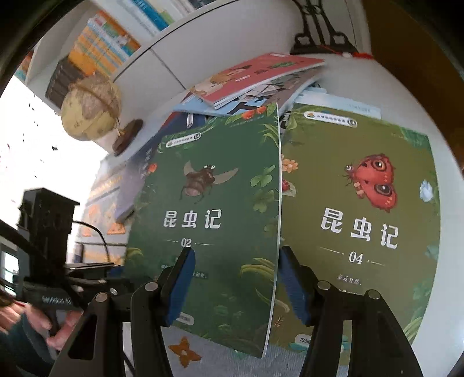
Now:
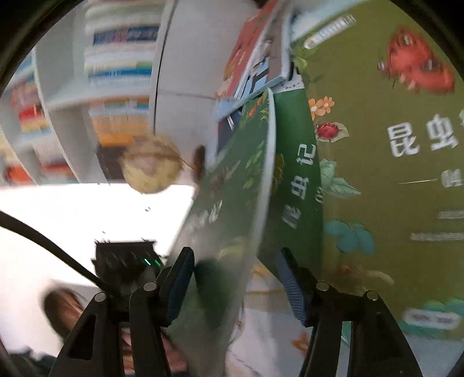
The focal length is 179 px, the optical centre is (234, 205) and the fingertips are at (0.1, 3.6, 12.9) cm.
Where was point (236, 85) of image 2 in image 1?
[222, 97]
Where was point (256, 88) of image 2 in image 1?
[237, 113]
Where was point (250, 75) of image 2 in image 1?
[238, 98]
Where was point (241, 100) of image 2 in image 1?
[215, 112]
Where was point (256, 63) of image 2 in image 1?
[252, 94]
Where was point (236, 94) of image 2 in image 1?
[217, 104]
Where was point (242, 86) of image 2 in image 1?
[225, 102]
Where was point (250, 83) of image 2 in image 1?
[234, 105]
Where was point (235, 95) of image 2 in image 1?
[215, 104]
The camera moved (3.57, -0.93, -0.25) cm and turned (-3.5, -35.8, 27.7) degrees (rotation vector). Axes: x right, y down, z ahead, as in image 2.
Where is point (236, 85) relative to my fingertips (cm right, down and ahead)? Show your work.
In image 1: (222, 97)
Lens distortion: too large to triangulate
Estimated depth ≈ 21.8 cm
Right of the camera ≈ 0.3 cm
Down from the camera ≈ -17.5 cm
Offset = (right, down, depth) - fingertips = (0.3, -17.5, 21.8) - (0.1, 3.6, 12.9) = (0.2, -21.1, 8.9) cm
Between the fingers? no
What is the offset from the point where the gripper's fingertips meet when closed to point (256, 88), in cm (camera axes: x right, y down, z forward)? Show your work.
In image 1: (237, 113)
Lens distortion: too large to triangulate
Estimated depth ≈ 16.9 cm
Right of the camera ≈ 2.5 cm
Down from the camera ≈ -13.2 cm
Offset = (right, down, depth) - fingertips = (2.5, -13.2, 16.9) - (0.1, 3.6, 12.9) = (2.4, -16.8, 4.0) cm
Between the fingers? no
